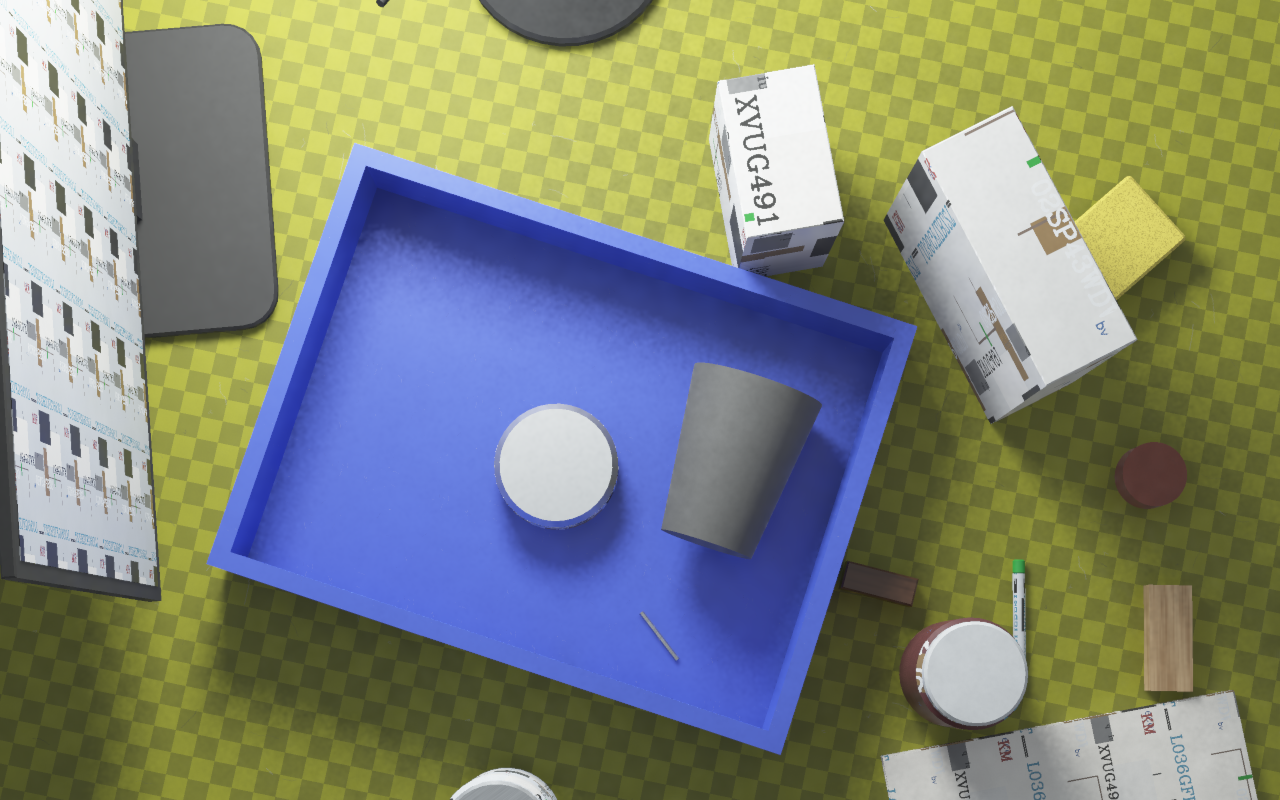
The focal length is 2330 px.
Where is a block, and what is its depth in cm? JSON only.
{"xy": [878, 584], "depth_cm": 160.2}
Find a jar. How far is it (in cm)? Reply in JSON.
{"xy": [964, 673], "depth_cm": 149.6}
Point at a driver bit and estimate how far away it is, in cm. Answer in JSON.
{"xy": [659, 636], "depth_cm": 161.1}
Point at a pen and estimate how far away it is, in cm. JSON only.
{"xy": [1019, 603], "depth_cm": 161.3}
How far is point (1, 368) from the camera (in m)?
1.186
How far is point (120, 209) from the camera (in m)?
1.515
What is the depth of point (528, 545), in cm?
162.1
